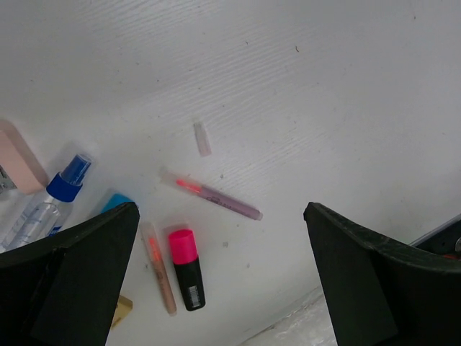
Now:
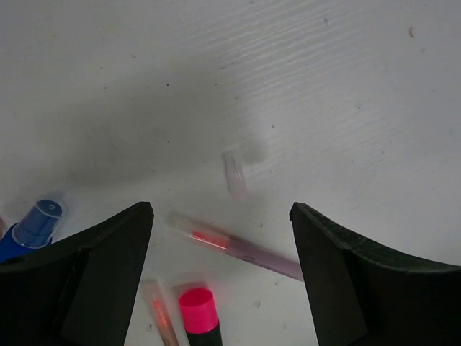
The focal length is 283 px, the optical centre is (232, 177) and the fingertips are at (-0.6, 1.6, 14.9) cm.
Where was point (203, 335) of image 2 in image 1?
[186, 266]
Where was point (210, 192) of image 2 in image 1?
[187, 151]
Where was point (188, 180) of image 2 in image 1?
[171, 143]
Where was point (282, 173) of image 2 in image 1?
[232, 138]
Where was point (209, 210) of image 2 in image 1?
[187, 165]
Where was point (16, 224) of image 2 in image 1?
[62, 170]
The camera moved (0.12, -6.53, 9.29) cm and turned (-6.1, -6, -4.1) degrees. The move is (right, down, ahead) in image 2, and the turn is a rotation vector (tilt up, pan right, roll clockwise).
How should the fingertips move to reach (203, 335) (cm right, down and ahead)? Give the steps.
Match in image 1: (186, 266)
Lens distortion: small
With the camera's turn undone = (186, 266) rotated by (6.1, 6, 4.1) degrees = (212, 231)
Shift in y = 231 - 335 = -104 px
Pixels from centre = 231 - 177 = 54 px
Depth = (focal length · move down - pixels from centre · move ahead) / shift = (283 · (-6.53) - 54 · 9.29) / (-104) = (-1847.99 - 501.66) / (-104) = -2349.65 / (-104) = 22.6 cm
Right of the camera ≈ -2.3 cm
Down from the camera ≈ 12.8 cm
From the fingertips = (right, down, depth) - fingertips = (-2.3, 12.8, 22.6) - (-0.6, 1.6, 14.9) = (-1.7, 11.2, 7.7) cm
Would closing now pinch that exact spot? no
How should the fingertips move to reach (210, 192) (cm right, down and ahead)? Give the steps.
Match in image 1: (187, 151)
Lens distortion: small
With the camera's turn undone = (187, 151) rotated by (6.1, 6, 4.1) degrees = (220, 119)
Shift in y = 119 - 192 = -73 px
Pixels from centre = 119 - 177 = -58 px
Depth = (focal length · move down - pixels from centre · move ahead) / shift = (283 · (-6.53) - (-58) · 9.29) / (-73) = (-1847.99 - (-538.82)) / (-73) = -1309.17 / (-73) = 17.9 cm
Right of the camera = (x - centre x) · depth / focal length = (210 - 232) · 17.9 / 283 = -1.4 cm
Down from the camera = (y - centre y) · depth / focal length = (192 - 177) · 17.9 / 283 = 0.9 cm
From the fingertips = (right, down, depth) - fingertips = (-1.4, 0.9, 17.9) - (-0.6, 1.6, 14.9) = (-0.8, -0.7, 3.0) cm
Would closing now pinch that exact spot? no
